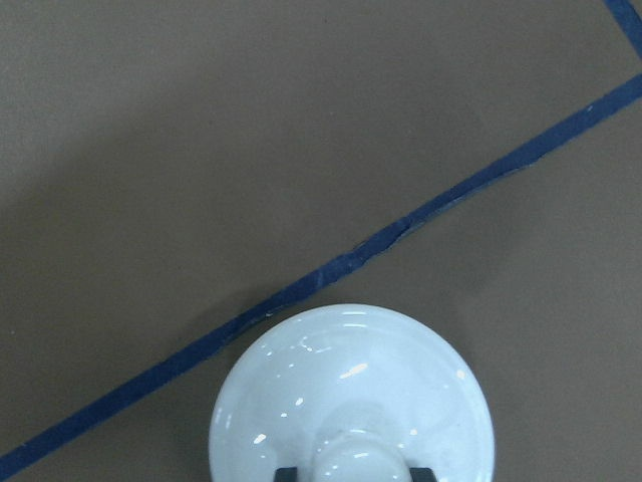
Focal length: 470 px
- What's the depth of the surface at 306,306 in this frame in centimeters?
- 20.4 cm
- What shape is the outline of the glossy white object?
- Round, like a disc
- What distance separates the lid @ 351,382 from the camera in centimeters?
- 18.3 cm
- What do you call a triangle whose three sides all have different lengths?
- It is called a scalene triangle.
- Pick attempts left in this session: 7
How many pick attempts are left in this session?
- There are 7 pick attempts left.
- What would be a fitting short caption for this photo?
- Shiny white disc beside a blue line
- Tell me the distance between the camera and the surface at 506,151. Give it in centimeters.
- 20.1 cm
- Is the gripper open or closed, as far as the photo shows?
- It's hard to say, as only two small dark tips show at the bottom edge, with a gap between them where the white knob sits.
